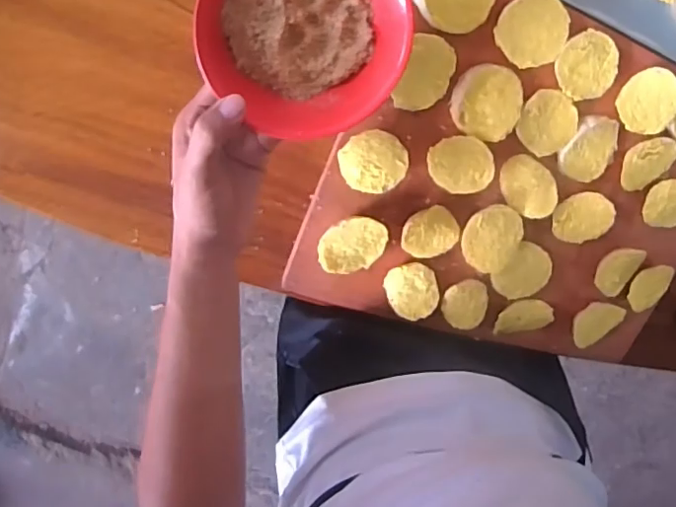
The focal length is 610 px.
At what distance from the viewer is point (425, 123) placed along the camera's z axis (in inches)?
20.27

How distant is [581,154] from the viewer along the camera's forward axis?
1.757 feet

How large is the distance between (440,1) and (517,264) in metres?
0.266

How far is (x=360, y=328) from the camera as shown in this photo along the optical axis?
0.609 meters

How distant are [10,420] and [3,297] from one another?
1.548 ft

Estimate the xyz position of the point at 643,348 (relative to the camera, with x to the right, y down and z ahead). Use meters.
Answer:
(0.387, 0.137, 0.717)

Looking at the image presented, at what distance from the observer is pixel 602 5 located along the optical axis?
19.63 inches

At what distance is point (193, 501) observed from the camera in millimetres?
393

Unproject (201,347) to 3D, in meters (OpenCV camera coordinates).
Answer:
(-0.096, 0.067, 0.415)

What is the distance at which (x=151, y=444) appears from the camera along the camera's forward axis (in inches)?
16.23

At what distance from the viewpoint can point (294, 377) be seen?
0.603 meters

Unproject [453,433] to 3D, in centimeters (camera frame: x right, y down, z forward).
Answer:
(8.8, 15.1, 48.2)

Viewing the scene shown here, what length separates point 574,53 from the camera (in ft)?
1.582

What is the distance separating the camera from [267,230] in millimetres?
571
